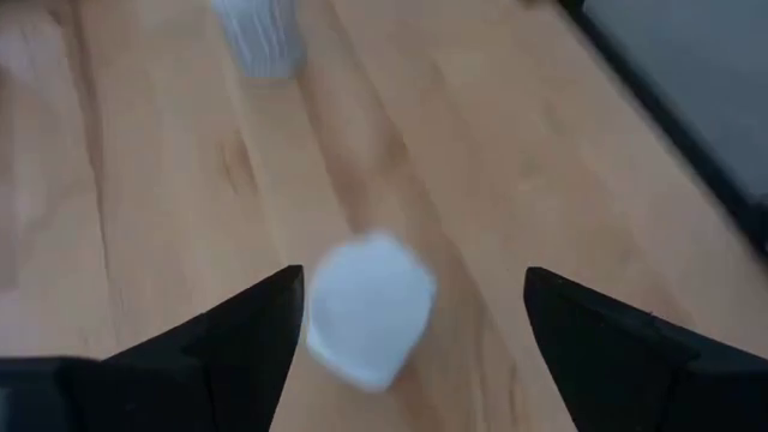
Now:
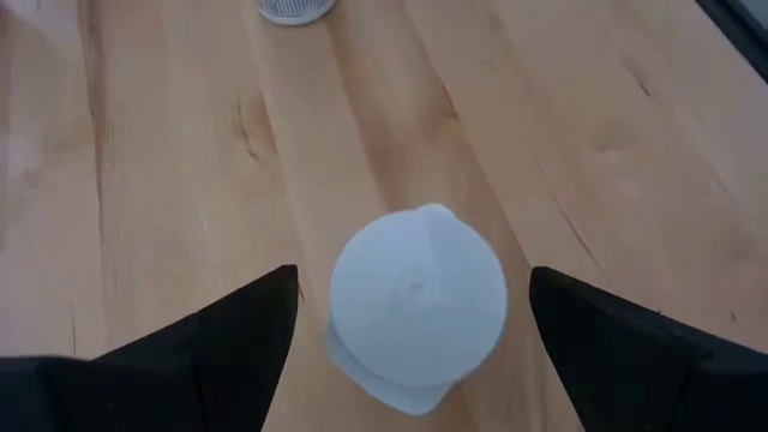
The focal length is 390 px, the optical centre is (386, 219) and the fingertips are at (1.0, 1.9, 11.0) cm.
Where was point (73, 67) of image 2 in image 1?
[71, 123]
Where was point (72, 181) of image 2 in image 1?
[75, 222]
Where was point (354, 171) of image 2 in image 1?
[323, 199]
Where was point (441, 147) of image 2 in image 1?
[395, 179]
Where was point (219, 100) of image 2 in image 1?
[204, 143]
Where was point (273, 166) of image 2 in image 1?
[253, 195]
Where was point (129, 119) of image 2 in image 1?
[125, 165]
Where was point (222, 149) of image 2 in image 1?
[209, 183]
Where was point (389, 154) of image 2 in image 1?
[352, 185]
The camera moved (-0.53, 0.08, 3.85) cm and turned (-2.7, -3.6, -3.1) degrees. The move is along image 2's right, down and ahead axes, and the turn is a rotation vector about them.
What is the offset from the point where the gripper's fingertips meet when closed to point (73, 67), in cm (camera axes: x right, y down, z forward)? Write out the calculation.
Same point in image 1: (71, 123)
Lens distortion: small
Without the rotation = (71, 123) rotated by (2.7, 3.6, 3.1) degrees = (112, 92)
Shift in x = 112 − 73 = 39 px
Pixels from centre = 112 − 386 = -274 px
Depth = (focal length × move right − pixels from centre × move ahead) / shift = (390 × (-0.53) − (-274) × 3.85) / 39 = (-206.7 − (-1054.9)) / 39 = 848.2 / 39 = 21.7 cm
Right of the camera ≈ -17.7 cm
Down from the camera ≈ -8.5 cm
Offset = (right, down, depth) − fingertips = (-17.7, -8.5, 21.7) − (1.0, 1.9, 11.0) = (-18.7, -10.4, 10.7) cm
Between the fingers? no
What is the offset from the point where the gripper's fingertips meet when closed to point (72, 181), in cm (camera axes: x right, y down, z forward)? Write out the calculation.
Same point in image 1: (75, 222)
Lens distortion: small
Without the rotation = (75, 222) rotated by (2.7, 3.6, 3.1) degrees = (113, 188)
Shift in x = 113 − 72 = 41 px
Pixels from centre = 113 − 386 = -273 px
Depth = (focal length × move right − pixels from centre × move ahead) / shift = (390 × (-0.53) − (-273) × 3.85) / 41 = (-206.7 − (-1051.05)) / 41 = 844.35 / 41 = 20.6 cm
Right of the camera ≈ -16.8 cm
Down from the camera ≈ -2.0 cm
Offset = (right, down, depth) − fingertips = (-16.8, -2.0, 20.6) − (1.0, 1.9, 11.0) = (-17.8, -3.9, 9.6) cm
Between the fingers? no
